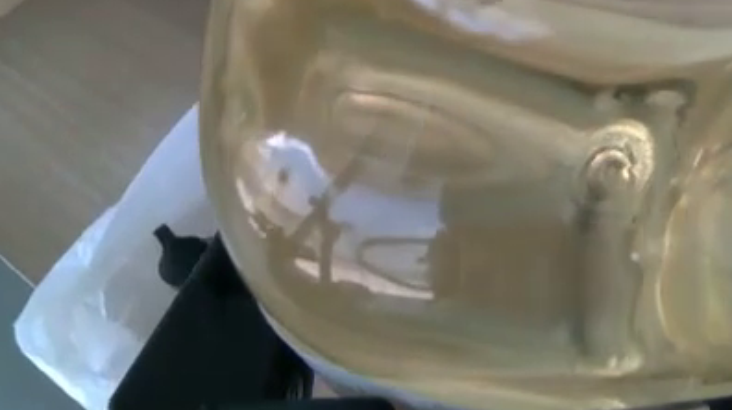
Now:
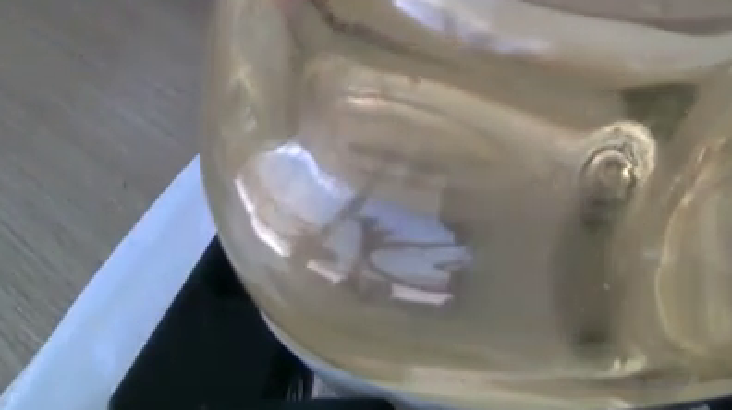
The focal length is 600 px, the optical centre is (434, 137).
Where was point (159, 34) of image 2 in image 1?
[184, 55]
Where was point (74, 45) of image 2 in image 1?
[132, 64]
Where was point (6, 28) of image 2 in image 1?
[90, 56]
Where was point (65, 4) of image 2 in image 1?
[126, 40]
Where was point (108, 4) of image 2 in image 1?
[152, 39]
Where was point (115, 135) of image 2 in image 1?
[158, 114]
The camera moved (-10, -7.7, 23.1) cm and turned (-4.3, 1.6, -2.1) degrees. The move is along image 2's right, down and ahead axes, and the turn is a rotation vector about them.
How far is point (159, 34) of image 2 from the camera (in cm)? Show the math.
Same point in image 1: (184, 55)
Lens distortion: small
Without the rotation = (184, 55) rotated by (4.3, -1.6, 2.1) degrees = (165, -2)
Parallax in y = -2 - 34 = -36 px
Pixels from centre = -2 - 137 = -139 px
Depth = (focal length · move down - pixels from centre · move ahead) / parallax = (600 · (-7.7) - (-139) · 23.1) / (-36) = (-4620 - (-3210.9)) / (-36) = -1409.1 / (-36) = 39.1 cm
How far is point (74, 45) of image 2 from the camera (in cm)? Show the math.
Same point in image 1: (132, 64)
Lens distortion: small
Without the rotation = (132, 64) rotated by (4.3, -1.6, 2.1) degrees = (110, 5)
Parallax in y = 5 - 45 = -40 px
Pixels from centre = 5 - 137 = -132 px
Depth = (focal length · move down - pixels from centre · move ahead) / parallax = (600 · (-7.7) - (-132) · 23.1) / (-40) = (-4620 - (-3049.2)) / (-40) = -1570.8 / (-40) = 39.3 cm
